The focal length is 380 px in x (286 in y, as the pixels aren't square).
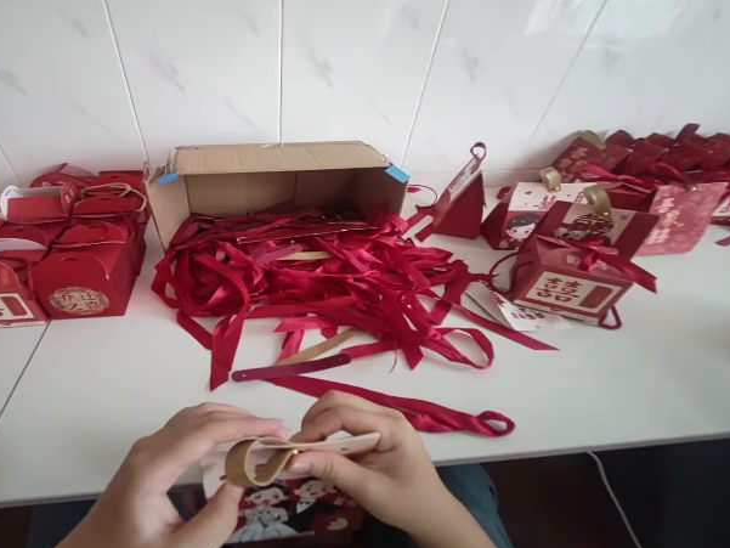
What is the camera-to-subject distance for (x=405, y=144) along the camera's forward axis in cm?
75.0

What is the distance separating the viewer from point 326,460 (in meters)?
0.266

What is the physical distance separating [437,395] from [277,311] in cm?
20.9

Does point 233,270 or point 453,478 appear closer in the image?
point 233,270

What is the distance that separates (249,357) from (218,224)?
281mm

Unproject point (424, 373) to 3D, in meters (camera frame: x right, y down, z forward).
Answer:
(0.058, 0.139, 0.484)

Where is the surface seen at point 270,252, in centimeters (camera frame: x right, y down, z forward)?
(-13.0, -3.9, 52.7)

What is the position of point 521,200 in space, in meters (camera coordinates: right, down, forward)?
(0.232, -0.155, 0.657)

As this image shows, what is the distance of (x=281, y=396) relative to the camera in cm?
43.0

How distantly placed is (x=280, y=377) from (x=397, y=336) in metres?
0.148

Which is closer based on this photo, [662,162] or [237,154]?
[237,154]

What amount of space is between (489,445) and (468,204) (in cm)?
44.6

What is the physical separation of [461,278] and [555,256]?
12.8cm

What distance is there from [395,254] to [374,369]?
210 millimetres

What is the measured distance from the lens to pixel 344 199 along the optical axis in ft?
2.205

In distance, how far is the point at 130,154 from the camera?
1.960 ft

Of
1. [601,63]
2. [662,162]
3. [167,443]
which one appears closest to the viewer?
[167,443]

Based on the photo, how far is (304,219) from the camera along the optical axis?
1.978ft

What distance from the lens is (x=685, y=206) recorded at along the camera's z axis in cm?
71.4

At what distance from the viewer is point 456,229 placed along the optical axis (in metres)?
0.729

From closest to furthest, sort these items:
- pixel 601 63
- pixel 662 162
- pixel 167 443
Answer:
pixel 167 443
pixel 601 63
pixel 662 162

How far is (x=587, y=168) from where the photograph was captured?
81.6 centimetres
